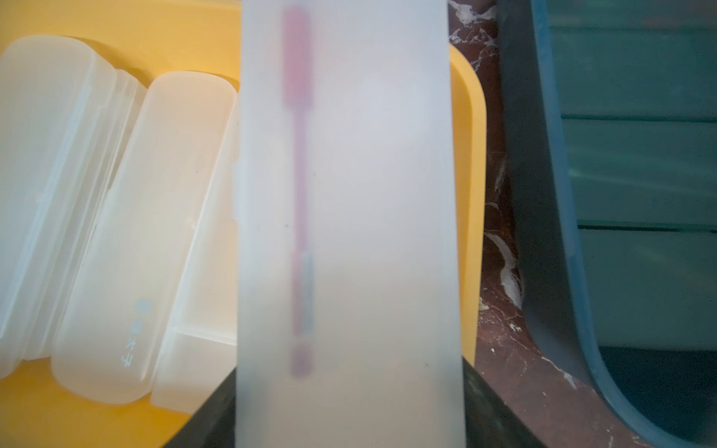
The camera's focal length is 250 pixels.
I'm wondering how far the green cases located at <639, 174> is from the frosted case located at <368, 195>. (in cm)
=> 21.4
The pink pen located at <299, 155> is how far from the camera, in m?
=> 0.079
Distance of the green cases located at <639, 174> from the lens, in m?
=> 0.172
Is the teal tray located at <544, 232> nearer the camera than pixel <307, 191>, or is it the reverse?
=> pixel <307, 191>
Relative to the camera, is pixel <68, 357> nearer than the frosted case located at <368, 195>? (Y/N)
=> N
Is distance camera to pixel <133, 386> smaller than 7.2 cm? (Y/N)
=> N
